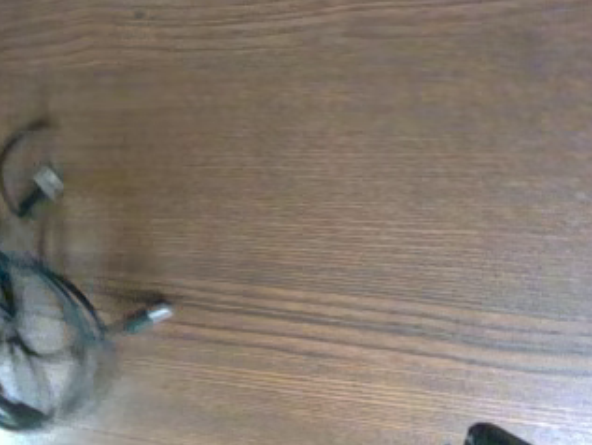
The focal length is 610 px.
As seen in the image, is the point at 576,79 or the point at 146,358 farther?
the point at 146,358

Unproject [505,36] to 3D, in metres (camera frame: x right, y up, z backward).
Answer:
(0.099, 0.090, -0.318)

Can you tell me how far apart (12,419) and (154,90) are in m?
0.243

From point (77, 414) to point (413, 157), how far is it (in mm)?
260

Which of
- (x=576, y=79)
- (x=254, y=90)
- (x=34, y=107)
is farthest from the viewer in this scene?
(x=34, y=107)

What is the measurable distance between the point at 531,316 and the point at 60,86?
0.293 metres

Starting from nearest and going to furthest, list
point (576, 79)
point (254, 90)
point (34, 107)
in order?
point (576, 79)
point (254, 90)
point (34, 107)

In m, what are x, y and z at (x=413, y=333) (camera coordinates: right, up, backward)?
(0.060, -0.059, -0.338)

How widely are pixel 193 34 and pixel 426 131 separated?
138mm

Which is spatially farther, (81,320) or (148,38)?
(81,320)

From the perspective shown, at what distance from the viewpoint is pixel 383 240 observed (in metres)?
0.336

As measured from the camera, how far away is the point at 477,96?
1.059 ft

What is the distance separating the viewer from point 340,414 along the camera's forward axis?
0.348 m

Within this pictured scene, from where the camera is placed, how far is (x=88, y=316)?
0.369 metres

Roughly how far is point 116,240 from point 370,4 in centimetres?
19.5

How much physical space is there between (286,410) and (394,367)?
6.6 centimetres

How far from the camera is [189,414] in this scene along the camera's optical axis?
14.32 inches

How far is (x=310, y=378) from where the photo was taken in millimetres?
349

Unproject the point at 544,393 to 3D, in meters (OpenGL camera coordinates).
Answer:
(0.121, -0.086, -0.330)

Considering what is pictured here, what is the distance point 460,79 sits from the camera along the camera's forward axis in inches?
12.73

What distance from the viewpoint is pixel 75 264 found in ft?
1.205

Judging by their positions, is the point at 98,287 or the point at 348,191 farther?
the point at 98,287

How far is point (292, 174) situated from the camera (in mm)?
341
